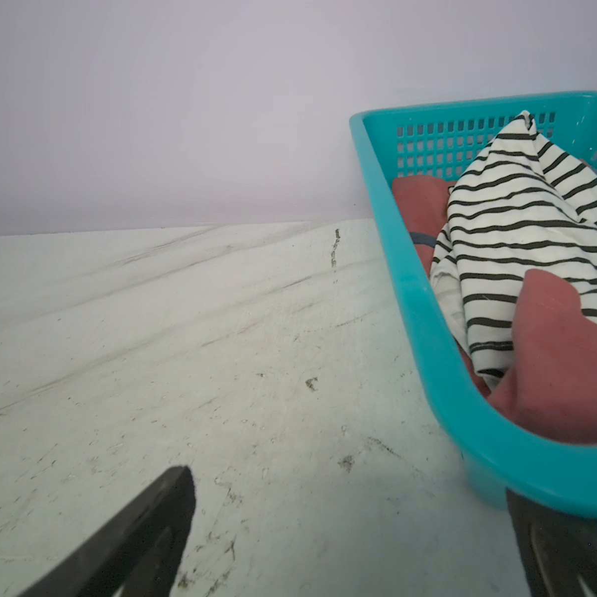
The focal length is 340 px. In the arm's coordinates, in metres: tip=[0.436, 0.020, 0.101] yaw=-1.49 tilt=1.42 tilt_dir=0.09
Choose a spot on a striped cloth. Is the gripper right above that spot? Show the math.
Striped cloth: pixel (533, 212)
Spot straight below the gripper: (360, 593)
Gap right in the picture ≈ 0.150 m
Gap up in the picture ≈ 0.212 m
Picture right, in the arm's axes = (cos(yaw), sin(yaw)) = (cos(-1.49), sin(-1.49)) = (0.081, -0.997)
Picture up, in the arm's axes = (-sin(yaw), cos(yaw)) = (0.997, 0.081)
Move = gap right × picture right + gap up × picture up = 0.150 × (0.081, -0.997) + 0.212 × (0.997, 0.081) = (0.224, -0.132) m
Target = tip + move = (0.436, 0.020) + (0.224, -0.132) = (0.660, -0.112) m
Length of the move = √(0.224² + (-0.132)²) = 0.260 m
Lined up (within 0.02 m)? 0.260 ≥ 0.02, so no
